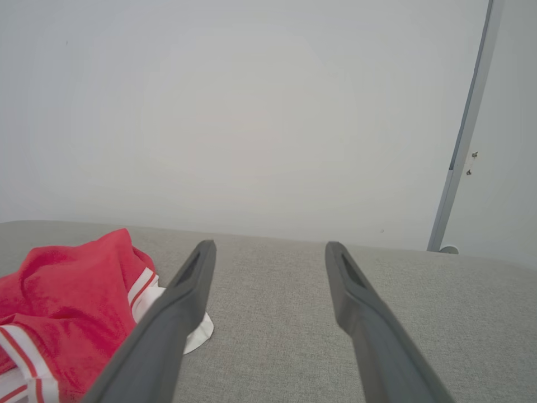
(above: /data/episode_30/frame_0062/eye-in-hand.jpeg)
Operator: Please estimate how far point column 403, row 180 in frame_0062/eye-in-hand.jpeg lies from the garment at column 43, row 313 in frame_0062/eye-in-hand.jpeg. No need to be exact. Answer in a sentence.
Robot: Measured point to point, point column 403, row 180 in frame_0062/eye-in-hand.jpeg and the garment at column 43, row 313 in frame_0062/eye-in-hand.jpeg are 58 cm apart.
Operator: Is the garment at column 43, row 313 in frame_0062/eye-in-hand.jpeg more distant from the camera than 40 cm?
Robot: Nope
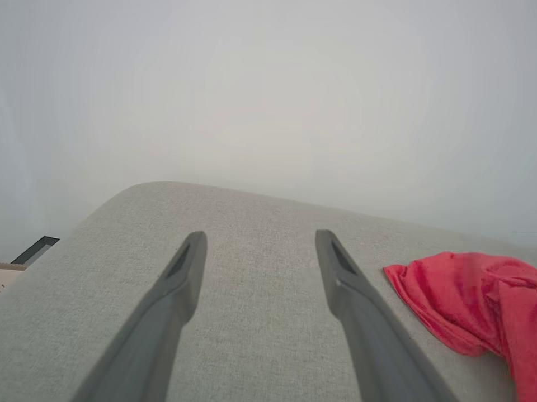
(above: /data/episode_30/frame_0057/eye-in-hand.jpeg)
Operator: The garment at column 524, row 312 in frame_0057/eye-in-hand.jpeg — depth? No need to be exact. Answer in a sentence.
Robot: The distance from the camera to the garment at column 524, row 312 in frame_0057/eye-in-hand.jpeg is 23 cm.
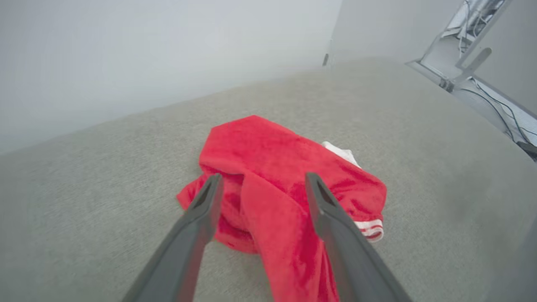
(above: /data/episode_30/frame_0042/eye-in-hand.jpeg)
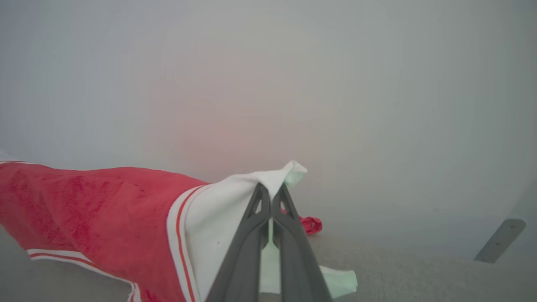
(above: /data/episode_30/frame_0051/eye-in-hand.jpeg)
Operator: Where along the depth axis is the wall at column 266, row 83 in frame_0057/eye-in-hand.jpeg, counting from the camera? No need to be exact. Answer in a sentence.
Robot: The z-distance from the camera to the wall at column 266, row 83 in frame_0057/eye-in-hand.jpeg is 51 cm.
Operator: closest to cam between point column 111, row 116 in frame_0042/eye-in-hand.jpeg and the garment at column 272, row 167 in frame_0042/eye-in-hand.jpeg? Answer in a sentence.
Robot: Of point column 111, row 116 in frame_0042/eye-in-hand.jpeg and the garment at column 272, row 167 in frame_0042/eye-in-hand.jpeg, nearest the camera position is the garment at column 272, row 167 in frame_0042/eye-in-hand.jpeg.
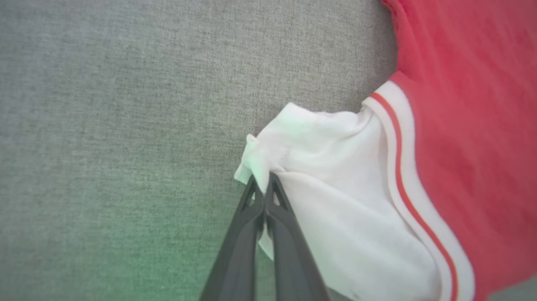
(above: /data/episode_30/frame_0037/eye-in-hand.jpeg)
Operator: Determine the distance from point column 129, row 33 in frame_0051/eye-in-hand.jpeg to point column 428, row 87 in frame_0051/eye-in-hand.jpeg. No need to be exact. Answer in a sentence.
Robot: Point column 129, row 33 in frame_0051/eye-in-hand.jpeg and point column 428, row 87 in frame_0051/eye-in-hand.jpeg are 40 cm apart.
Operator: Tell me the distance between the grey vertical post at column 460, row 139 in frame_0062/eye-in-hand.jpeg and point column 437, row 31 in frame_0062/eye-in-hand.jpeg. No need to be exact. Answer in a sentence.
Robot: The distance separating the grey vertical post at column 460, row 139 in frame_0062/eye-in-hand.jpeg and point column 437, row 31 in frame_0062/eye-in-hand.jpeg is roughly 20 cm.
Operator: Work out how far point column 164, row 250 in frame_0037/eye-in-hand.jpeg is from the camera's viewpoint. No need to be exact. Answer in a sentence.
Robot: Point column 164, row 250 in frame_0037/eye-in-hand.jpeg sits 9 cm from the camera.
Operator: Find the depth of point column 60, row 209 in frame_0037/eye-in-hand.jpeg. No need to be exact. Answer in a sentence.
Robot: The distance from the camera to point column 60, row 209 in frame_0037/eye-in-hand.jpeg is 9 cm.
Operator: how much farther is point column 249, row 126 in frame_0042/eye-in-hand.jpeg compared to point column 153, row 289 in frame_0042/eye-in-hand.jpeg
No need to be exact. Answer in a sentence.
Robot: Point column 249, row 126 in frame_0042/eye-in-hand.jpeg sits deeper in the scene than point column 153, row 289 in frame_0042/eye-in-hand.jpeg, by 21 cm.
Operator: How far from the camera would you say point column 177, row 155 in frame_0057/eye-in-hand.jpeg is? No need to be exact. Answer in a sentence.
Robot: The camera sees point column 177, row 155 in frame_0057/eye-in-hand.jpeg at a depth of 60 cm.
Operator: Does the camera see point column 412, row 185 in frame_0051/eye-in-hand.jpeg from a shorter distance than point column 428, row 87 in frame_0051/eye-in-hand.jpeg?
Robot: Nope
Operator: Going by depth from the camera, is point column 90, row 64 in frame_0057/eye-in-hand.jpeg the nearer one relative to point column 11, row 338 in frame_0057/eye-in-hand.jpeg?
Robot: Nope
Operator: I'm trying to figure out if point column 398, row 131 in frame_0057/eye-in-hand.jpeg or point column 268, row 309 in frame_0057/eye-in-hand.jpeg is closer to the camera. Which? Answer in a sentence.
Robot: Comparing point column 398, row 131 in frame_0057/eye-in-hand.jpeg and point column 268, row 309 in frame_0057/eye-in-hand.jpeg, the smaller distance from the camera belongs to point column 268, row 309 in frame_0057/eye-in-hand.jpeg.
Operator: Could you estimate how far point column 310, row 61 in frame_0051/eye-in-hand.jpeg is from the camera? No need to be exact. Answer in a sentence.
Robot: The picture puts point column 310, row 61 in frame_0051/eye-in-hand.jpeg at a depth of 26 cm.
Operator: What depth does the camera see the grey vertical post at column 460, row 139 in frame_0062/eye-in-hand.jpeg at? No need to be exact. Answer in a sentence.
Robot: The estimated depth of the grey vertical post at column 460, row 139 in frame_0062/eye-in-hand.jpeg from the camera is 53 cm.
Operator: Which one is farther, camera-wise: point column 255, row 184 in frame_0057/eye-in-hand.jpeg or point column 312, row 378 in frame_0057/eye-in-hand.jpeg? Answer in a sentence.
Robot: As for point column 255, row 184 in frame_0057/eye-in-hand.jpeg and point column 312, row 378 in frame_0057/eye-in-hand.jpeg, the farther away is point column 255, row 184 in frame_0057/eye-in-hand.jpeg.
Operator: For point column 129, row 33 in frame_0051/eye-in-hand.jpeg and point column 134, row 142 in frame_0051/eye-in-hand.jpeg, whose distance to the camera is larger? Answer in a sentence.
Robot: In terms of distance to the camera, between point column 129, row 33 in frame_0051/eye-in-hand.jpeg and point column 134, row 142 in frame_0051/eye-in-hand.jpeg the larger belongs to point column 134, row 142 in frame_0051/eye-in-hand.jpeg.
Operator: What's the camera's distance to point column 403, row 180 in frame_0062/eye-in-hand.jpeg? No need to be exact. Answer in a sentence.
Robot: Seen from the camera, point column 403, row 180 in frame_0062/eye-in-hand.jpeg lies at a depth of 55 cm.
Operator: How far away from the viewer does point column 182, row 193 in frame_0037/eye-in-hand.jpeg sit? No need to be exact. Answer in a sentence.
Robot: Relative to the camera, point column 182, row 193 in frame_0037/eye-in-hand.jpeg sits at a depth of 10 cm.
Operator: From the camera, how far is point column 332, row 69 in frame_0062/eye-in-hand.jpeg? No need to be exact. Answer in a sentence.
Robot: The range from the camera to point column 332, row 69 in frame_0062/eye-in-hand.jpeg is 49 cm.
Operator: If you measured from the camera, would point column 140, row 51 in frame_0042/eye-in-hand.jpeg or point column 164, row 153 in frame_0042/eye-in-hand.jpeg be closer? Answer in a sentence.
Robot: Between point column 140, row 51 in frame_0042/eye-in-hand.jpeg and point column 164, row 153 in frame_0042/eye-in-hand.jpeg, the one closer to the camera is point column 164, row 153 in frame_0042/eye-in-hand.jpeg.
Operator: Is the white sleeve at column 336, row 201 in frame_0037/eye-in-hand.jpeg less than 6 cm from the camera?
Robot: Nope
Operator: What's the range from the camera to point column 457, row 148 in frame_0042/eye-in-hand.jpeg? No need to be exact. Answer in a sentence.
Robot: The distance between the camera and point column 457, row 148 in frame_0042/eye-in-hand.jpeg comes out to 37 cm.
